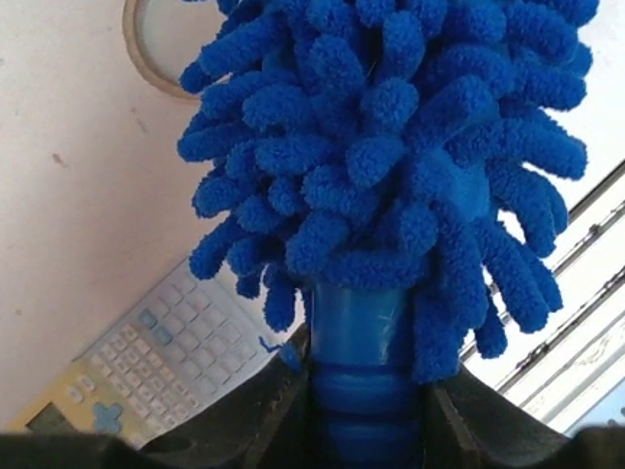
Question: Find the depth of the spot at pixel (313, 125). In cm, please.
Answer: Roughly 10.4 centimeters.

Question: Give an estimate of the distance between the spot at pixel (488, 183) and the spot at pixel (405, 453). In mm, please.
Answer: approx 56 millimeters

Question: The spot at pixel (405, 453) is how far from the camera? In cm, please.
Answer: Depth: 10.8 centimeters.

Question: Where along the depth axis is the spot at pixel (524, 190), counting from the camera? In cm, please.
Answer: Somewhere near 10.9 centimeters.

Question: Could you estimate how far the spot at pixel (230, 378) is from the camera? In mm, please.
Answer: Approximately 329 millimeters.

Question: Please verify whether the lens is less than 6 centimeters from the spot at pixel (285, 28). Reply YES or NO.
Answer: NO

